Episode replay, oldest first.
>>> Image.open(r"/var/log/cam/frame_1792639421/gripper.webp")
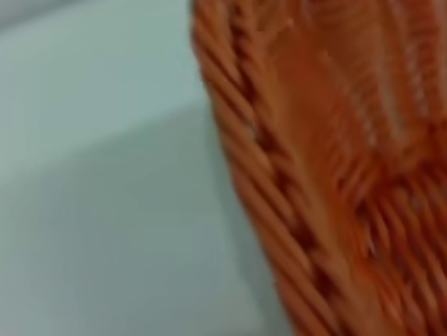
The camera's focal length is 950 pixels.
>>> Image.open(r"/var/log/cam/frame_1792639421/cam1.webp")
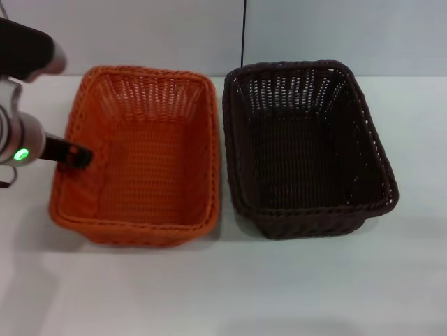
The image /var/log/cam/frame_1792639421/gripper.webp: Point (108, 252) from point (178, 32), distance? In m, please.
0.104m

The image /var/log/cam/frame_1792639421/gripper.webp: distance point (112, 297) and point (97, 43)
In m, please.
0.117m

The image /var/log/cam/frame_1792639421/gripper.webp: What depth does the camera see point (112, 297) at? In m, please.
0.334m

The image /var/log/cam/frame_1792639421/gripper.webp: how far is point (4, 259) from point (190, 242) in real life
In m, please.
0.069m

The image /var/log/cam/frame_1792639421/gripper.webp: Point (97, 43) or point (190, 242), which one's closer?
point (190, 242)

